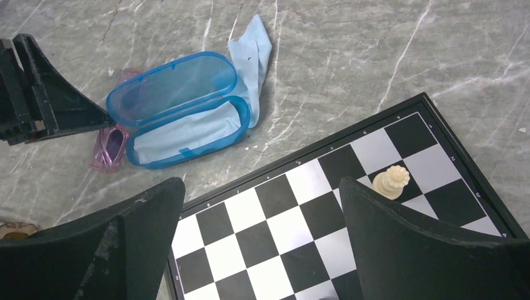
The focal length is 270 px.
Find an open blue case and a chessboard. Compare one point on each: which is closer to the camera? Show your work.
Open blue case: pixel (169, 87), depth ≈ 31.9 cm
Chessboard: pixel (275, 232), depth ≈ 26.3 cm
Compare the depths: 26.3 < 31.9
Closer: chessboard
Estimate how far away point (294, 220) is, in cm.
26.2
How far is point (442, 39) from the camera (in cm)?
29.5
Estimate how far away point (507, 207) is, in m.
0.240
